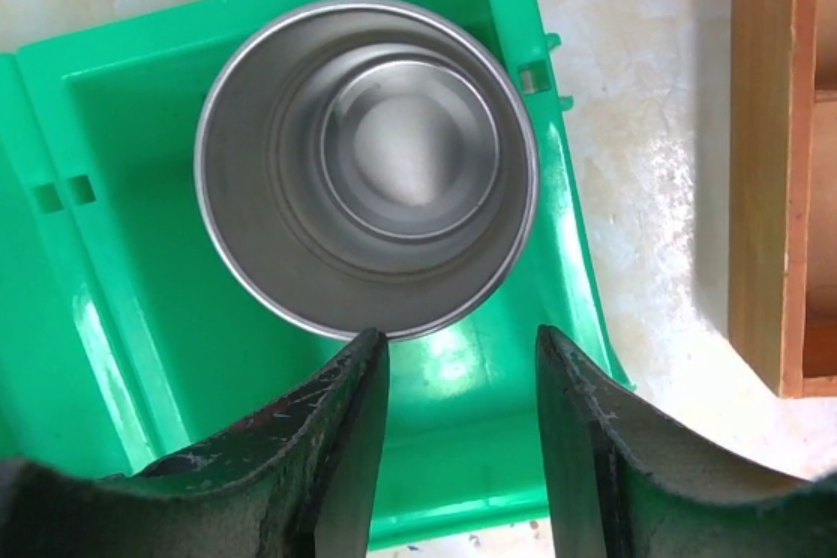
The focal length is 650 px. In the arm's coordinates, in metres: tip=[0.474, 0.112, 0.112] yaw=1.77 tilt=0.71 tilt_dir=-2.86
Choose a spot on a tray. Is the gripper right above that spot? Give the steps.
Tray: at (17, 255)
Spot straight below the gripper: (481, 269)
Offset right in the picture ≈ -0.173 m
Offset up in the picture ≈ 0.002 m
Picture right, in the arm's axes = (cos(yaw), sin(yaw)) = (cos(1.77), sin(1.77)) = (-0.198, 0.980)
Picture up, in the arm's axes = (-sin(yaw), cos(yaw)) = (-0.980, -0.198)
Move = offset right × picture right + offset up × picture up = -0.173 × (-0.198, 0.980) + 0.002 × (-0.980, -0.198) = (0.032, -0.170) m
Target = tip + move = (0.474, 0.112) + (0.032, -0.170) = (0.506, -0.058) m
Distance to move = √(0.032² + (-0.170)²) = 0.173 m
Lined up (within 0.02 m)? 0.173 ≥ 0.02, so no
